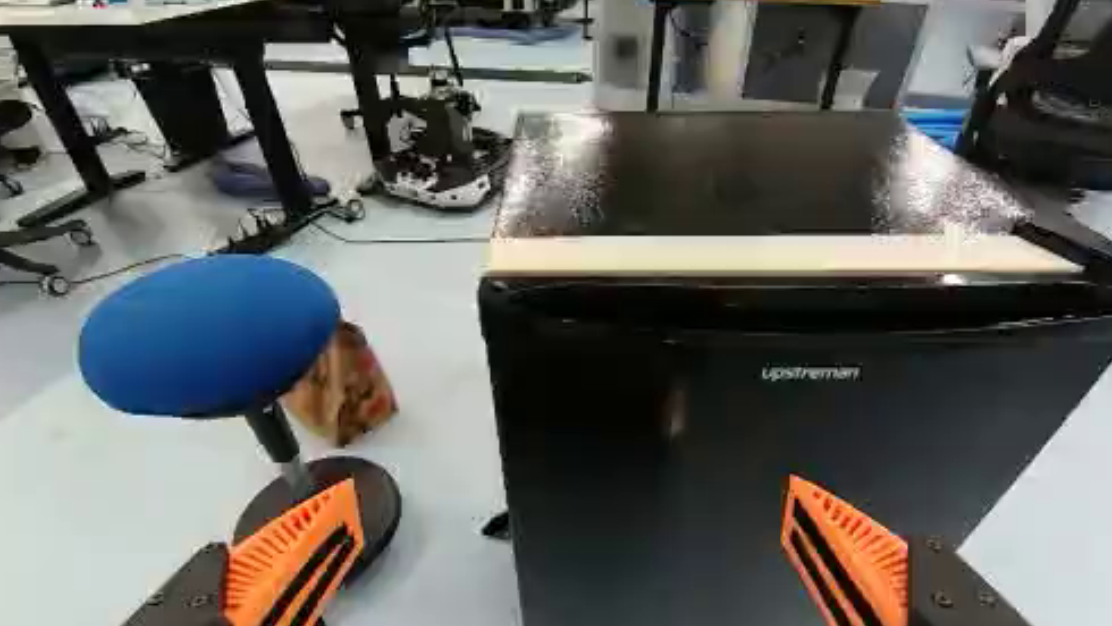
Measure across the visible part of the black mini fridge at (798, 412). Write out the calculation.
Physical size ~ 45.1 cm
Edges: (495, 412), (1072, 412)
Size in the image = 1072 - 495 = 577 px
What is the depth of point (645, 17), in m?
2.983
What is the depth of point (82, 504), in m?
1.168
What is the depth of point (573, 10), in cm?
542.8
